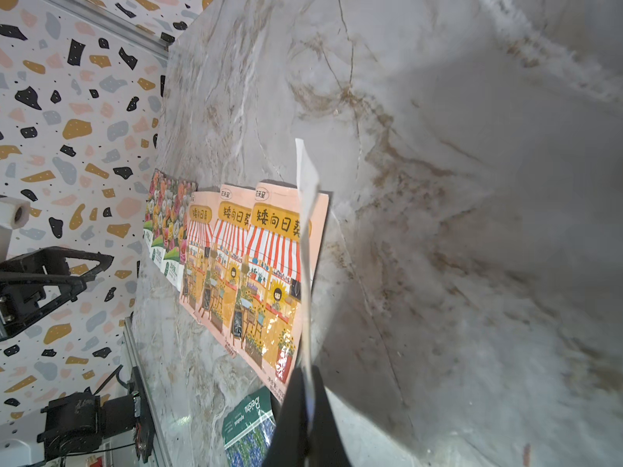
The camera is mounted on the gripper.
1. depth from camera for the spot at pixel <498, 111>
12.9 centimetres
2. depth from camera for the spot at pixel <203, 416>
34.1 centimetres
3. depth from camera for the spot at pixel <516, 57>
12.6 centimetres
